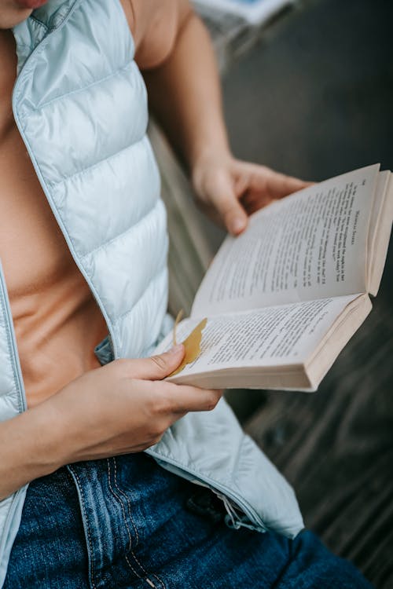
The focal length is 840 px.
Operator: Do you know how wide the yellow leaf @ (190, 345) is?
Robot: 2.3 centimetres
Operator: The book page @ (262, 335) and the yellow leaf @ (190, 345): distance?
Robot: 7.5 centimetres
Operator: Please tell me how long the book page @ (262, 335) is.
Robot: 16.1 centimetres
